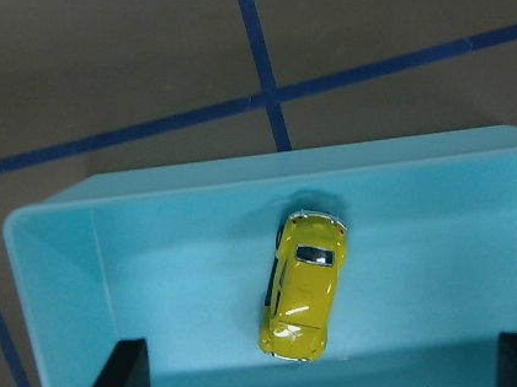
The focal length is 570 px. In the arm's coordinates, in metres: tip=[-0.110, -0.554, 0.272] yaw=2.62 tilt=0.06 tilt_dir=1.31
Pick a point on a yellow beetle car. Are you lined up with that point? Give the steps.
Yellow beetle car: pixel (312, 237)
Going straight down, the gripper lands at: (291, 179)
Gap right in the image ≈ 0.012 m
Gap up in the image ≈ -0.033 m
Image right, in the arm's axes = (cos(yaw), sin(yaw)) = (cos(2.62), sin(2.62)) = (-0.867, 0.498)
Image up, in the arm's axes = (-sin(yaw), cos(yaw)) = (-0.498, -0.867)
Move = gap right × image right + gap up × image up = 0.012 × (-0.867, 0.498) + (-0.033) × (-0.498, -0.867) = (0.006, 0.035) m
Goal = tip + move = (-0.110, -0.554) + (0.006, 0.035) = (-0.104, -0.519) m
Distance to move = √(0.006² + 0.035²) = 0.036 m
Lined up (within 0.02 m)? 0.036 ≥ 0.02, so no
